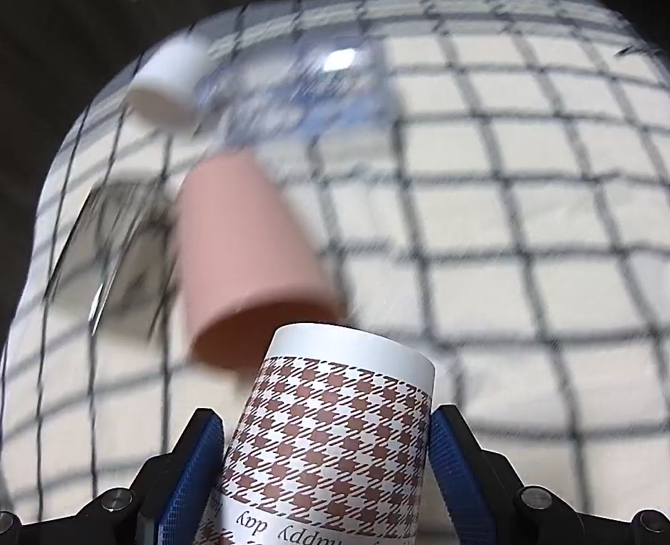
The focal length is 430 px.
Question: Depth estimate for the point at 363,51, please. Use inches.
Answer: ~8.8 inches

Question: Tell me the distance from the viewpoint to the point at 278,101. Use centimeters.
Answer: ~27.2 centimeters

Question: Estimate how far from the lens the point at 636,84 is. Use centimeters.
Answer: ~25.1 centimeters

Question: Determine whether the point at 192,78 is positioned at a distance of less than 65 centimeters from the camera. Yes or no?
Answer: Yes

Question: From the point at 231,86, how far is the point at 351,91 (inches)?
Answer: ~3.1 inches

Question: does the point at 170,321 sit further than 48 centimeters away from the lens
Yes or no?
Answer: No

